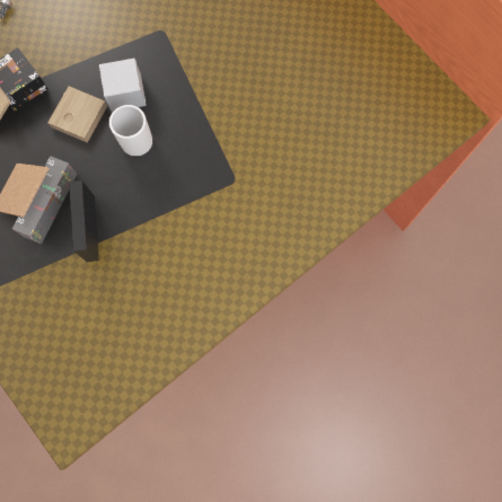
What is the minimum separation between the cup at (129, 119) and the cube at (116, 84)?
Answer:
~31mm.
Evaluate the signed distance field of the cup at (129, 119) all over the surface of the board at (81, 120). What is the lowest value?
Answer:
~44mm.
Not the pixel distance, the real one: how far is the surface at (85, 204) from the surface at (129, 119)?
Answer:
~161mm.
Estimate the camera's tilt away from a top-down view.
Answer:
~13°.
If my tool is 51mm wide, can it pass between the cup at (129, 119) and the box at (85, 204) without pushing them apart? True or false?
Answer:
True.
